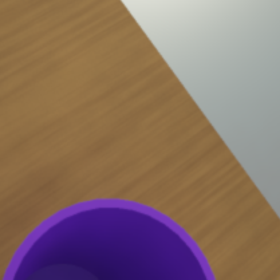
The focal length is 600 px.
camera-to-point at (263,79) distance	0.335 m
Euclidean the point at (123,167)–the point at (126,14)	0.083 m
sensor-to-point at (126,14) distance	0.317 m
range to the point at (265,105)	0.331 m
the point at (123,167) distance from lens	0.291 m
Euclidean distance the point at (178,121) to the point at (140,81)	0.028 m
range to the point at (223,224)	0.300 m
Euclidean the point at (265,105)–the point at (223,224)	0.073 m
